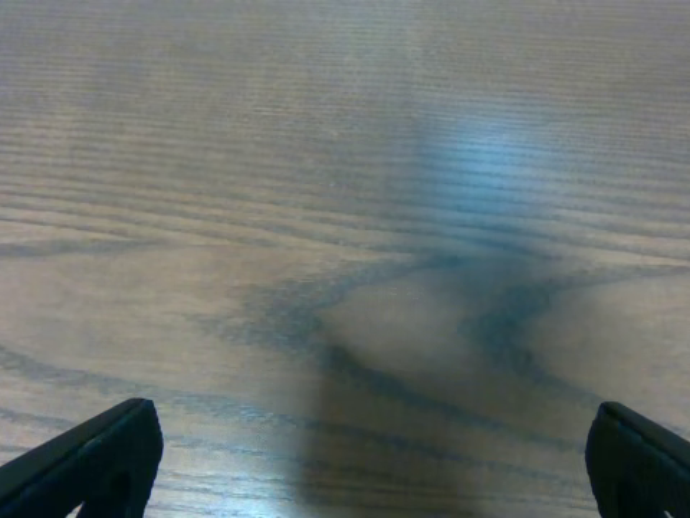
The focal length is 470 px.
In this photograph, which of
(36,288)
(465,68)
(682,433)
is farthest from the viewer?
(465,68)

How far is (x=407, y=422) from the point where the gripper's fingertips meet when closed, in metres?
0.102

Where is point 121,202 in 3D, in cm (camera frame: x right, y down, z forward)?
(-11.2, -2.9, 23.9)

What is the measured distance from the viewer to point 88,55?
280mm

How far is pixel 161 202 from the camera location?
0.237 metres

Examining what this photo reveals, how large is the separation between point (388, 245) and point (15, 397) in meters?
0.176

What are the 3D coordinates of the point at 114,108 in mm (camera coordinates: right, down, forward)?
(-127, -83, 263)

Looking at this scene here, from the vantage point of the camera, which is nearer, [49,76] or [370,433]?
[370,433]

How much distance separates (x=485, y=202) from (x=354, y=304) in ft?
0.264

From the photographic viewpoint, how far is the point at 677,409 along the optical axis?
181mm

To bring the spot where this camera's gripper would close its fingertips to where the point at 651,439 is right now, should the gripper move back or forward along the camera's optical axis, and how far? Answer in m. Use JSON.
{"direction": "back", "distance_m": 0.022}

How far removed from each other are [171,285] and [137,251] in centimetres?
2.7

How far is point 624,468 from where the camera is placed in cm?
7.9

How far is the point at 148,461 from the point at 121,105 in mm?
227

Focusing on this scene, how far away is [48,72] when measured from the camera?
0.908 feet

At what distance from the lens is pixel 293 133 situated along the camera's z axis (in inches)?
9.73

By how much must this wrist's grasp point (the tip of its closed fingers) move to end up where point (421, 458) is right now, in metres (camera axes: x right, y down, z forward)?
(0.027, 0.045, 0.088)

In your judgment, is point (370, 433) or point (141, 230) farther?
point (141, 230)

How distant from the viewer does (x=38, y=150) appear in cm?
25.6

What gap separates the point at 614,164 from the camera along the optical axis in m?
0.225

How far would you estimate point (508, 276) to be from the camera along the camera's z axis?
8.18 inches

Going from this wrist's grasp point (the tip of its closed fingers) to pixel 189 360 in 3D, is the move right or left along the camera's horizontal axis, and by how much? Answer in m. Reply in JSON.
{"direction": "left", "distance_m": 0.071}

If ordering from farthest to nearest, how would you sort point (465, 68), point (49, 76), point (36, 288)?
point (49, 76) > point (465, 68) > point (36, 288)

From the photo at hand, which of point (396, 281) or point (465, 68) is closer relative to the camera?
point (396, 281)

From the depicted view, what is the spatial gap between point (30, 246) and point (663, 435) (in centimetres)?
26.3

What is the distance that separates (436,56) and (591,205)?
0.118 meters

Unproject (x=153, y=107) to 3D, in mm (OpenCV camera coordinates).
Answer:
(-105, -83, 261)
